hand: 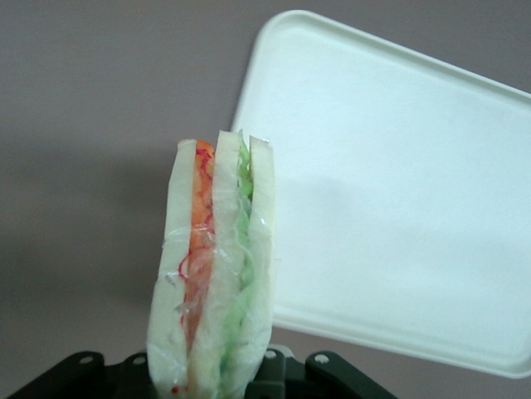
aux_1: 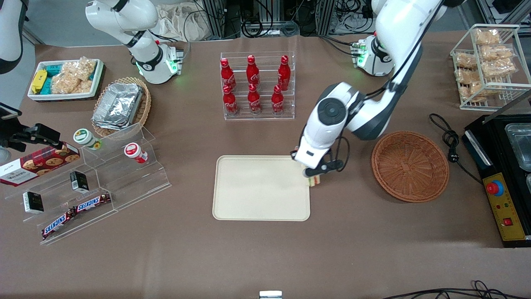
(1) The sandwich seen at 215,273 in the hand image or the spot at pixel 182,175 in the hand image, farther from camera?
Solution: the spot at pixel 182,175 in the hand image
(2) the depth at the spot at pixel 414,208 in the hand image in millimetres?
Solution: approx. 306mm
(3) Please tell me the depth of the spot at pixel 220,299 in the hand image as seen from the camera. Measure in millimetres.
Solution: approx. 100mm
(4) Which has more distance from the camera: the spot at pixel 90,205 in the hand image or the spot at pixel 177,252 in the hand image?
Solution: the spot at pixel 90,205 in the hand image
